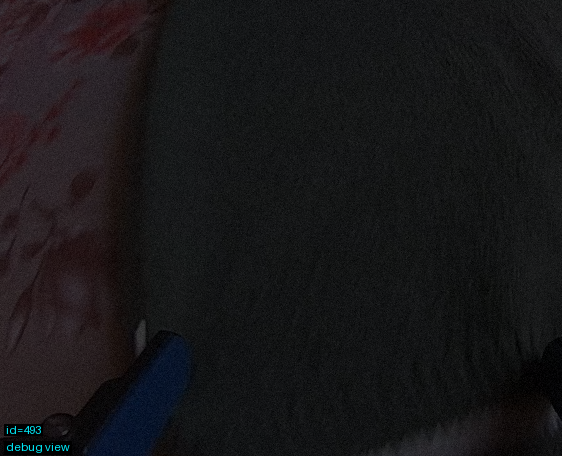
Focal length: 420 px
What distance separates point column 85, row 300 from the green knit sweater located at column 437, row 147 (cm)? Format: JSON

{"answer_cm": 14.6}

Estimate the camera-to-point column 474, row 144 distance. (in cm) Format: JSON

{"answer_cm": 14.5}

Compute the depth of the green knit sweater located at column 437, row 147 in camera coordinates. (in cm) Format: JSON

{"answer_cm": 14.7}

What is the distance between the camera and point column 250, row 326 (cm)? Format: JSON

{"answer_cm": 12.1}

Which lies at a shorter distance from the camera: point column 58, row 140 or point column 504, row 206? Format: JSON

{"answer": "point column 504, row 206"}

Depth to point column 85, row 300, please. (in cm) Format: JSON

{"answer_cm": 14.8}

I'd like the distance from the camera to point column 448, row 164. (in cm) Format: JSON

{"answer_cm": 14.1}

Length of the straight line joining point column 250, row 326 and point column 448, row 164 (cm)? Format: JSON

{"answer_cm": 8.8}

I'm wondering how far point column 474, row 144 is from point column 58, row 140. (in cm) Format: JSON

{"answer_cm": 19.8}

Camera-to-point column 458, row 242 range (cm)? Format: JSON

{"answer_cm": 12.4}

